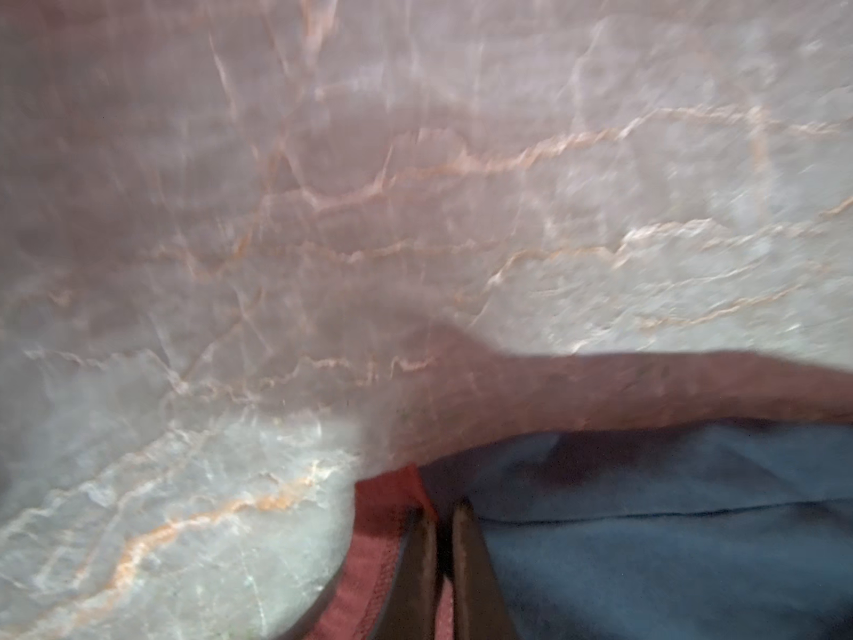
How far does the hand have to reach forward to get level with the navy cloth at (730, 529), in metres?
Around 0.02 m forward.
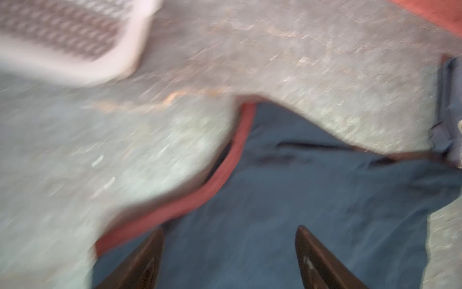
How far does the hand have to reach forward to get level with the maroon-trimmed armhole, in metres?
Around 0.09 m forward.
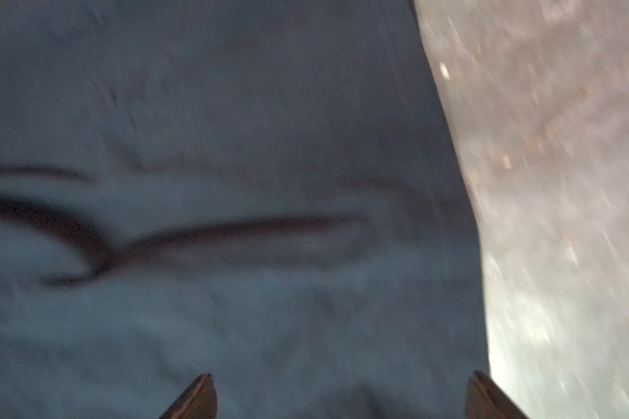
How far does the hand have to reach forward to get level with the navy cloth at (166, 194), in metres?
Around 0.16 m forward.
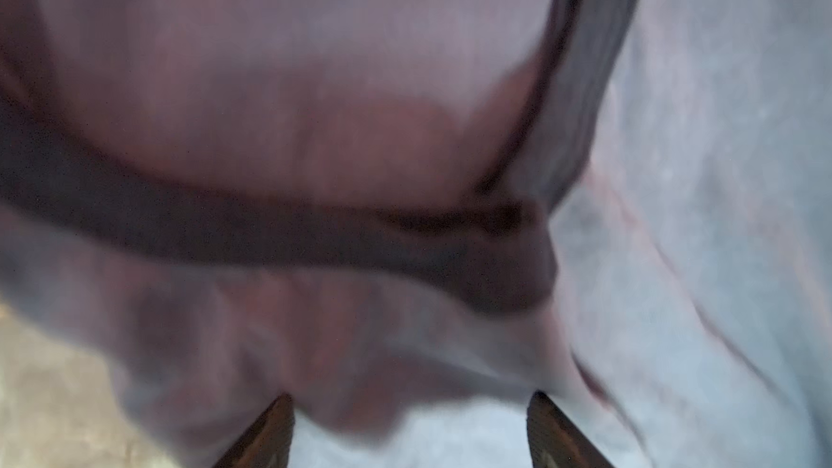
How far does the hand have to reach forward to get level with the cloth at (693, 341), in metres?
Around 0.03 m forward.
